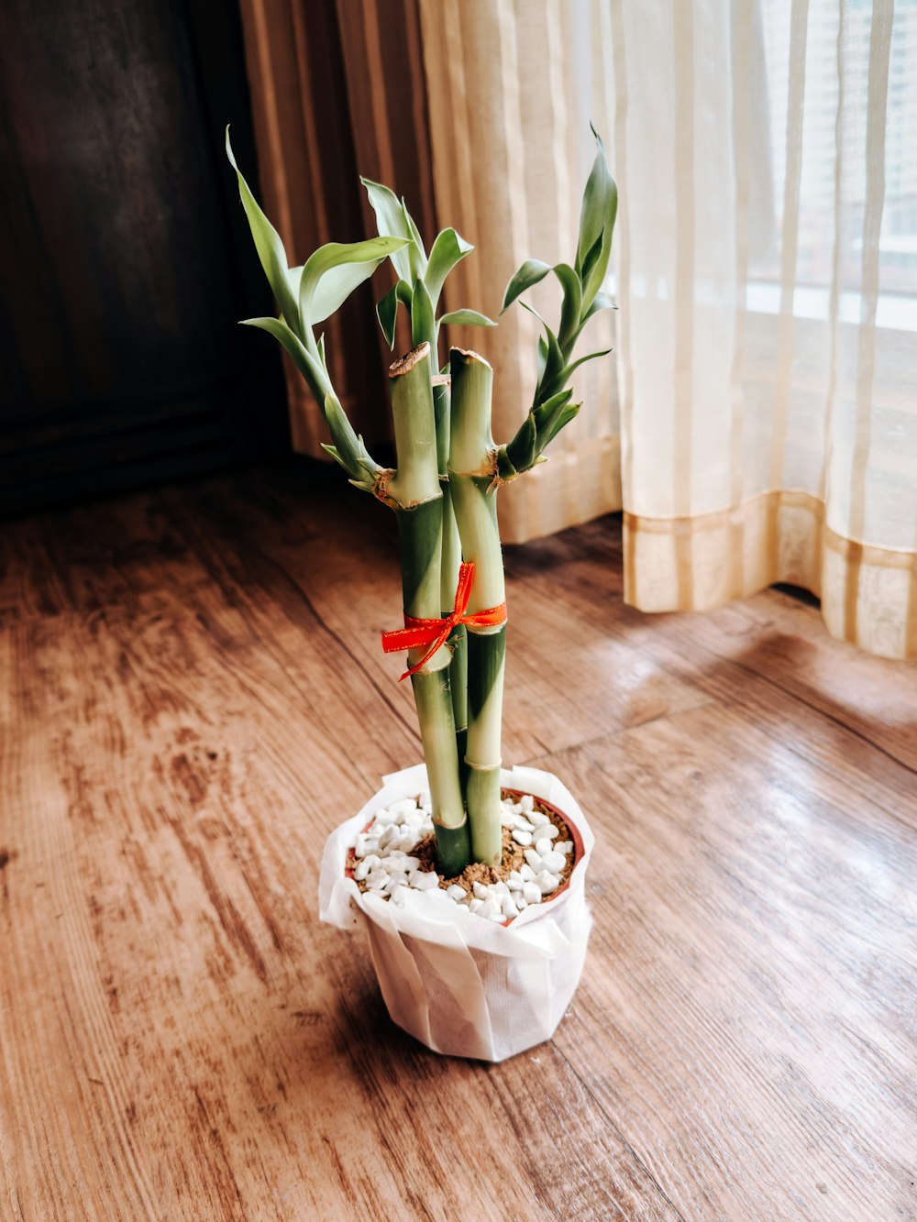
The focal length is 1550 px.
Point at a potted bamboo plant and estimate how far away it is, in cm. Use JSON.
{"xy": [454, 813], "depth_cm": 71.2}
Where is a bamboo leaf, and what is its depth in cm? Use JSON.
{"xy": [268, 247], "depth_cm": 60.2}
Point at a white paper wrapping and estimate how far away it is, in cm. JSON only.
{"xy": [464, 947], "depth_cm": 67.4}
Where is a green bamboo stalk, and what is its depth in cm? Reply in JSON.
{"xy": [425, 591], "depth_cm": 66.4}
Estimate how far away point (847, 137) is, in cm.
87.9
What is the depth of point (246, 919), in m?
0.835
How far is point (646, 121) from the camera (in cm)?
95.7
